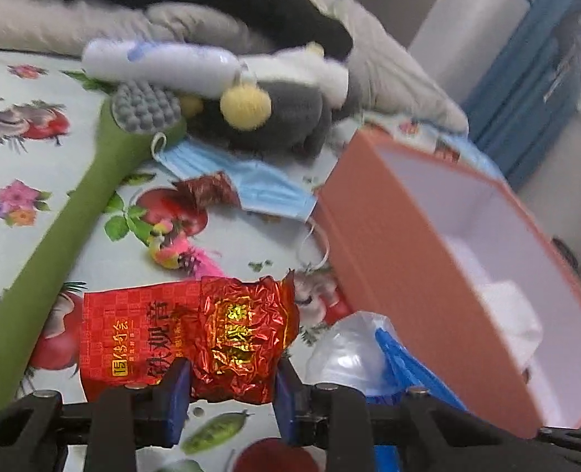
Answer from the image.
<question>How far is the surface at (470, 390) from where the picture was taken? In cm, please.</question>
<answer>27.3</answer>
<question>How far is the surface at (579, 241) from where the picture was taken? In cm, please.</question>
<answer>206.0</answer>
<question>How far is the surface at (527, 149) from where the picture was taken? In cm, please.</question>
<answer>222.1</answer>
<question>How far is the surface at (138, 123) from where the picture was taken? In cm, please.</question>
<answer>39.7</answer>
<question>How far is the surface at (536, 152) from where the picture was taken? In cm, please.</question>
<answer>220.0</answer>
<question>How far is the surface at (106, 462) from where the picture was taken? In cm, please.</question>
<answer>6.1</answer>
